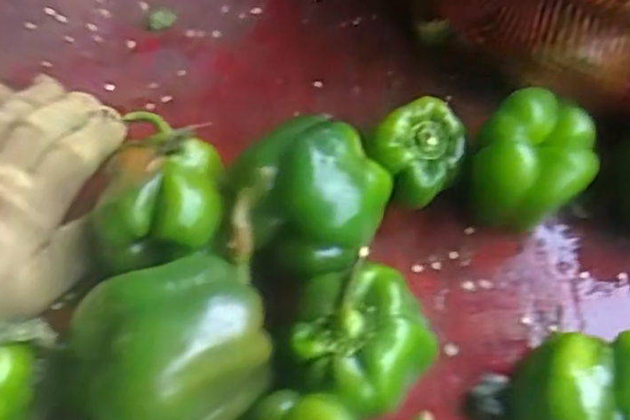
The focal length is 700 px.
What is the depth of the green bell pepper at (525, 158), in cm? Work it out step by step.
Endpoints: (529, 86), (528, 229)
True size ≈ 9.2 cm
Size in the image = √((529 - 528)² + (229 - 86)²) = 143 px
Distance from the camera = focal length × true size / size in the image = 700 × 9.2 / 143 = 45.0 cm
